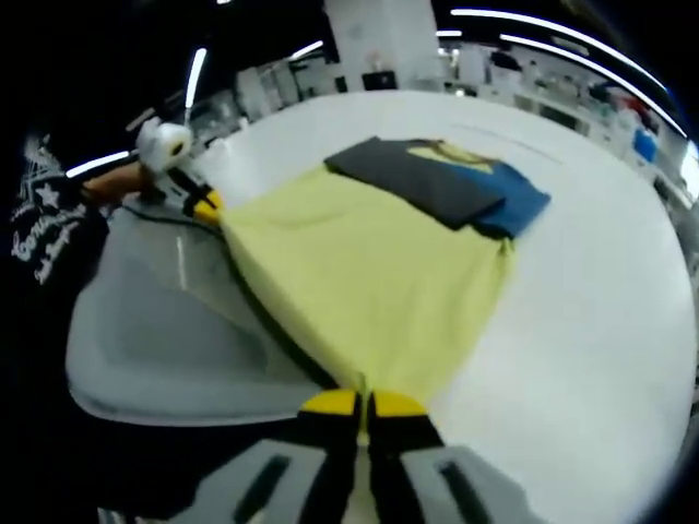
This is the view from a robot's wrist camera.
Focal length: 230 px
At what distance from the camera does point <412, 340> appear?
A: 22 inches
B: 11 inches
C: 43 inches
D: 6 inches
D
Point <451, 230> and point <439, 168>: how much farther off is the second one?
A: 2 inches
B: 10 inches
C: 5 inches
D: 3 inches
D
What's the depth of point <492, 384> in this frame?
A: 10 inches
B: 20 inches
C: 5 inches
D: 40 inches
C
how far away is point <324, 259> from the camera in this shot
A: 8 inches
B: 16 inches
A
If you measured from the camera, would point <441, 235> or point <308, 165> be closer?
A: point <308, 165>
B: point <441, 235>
B
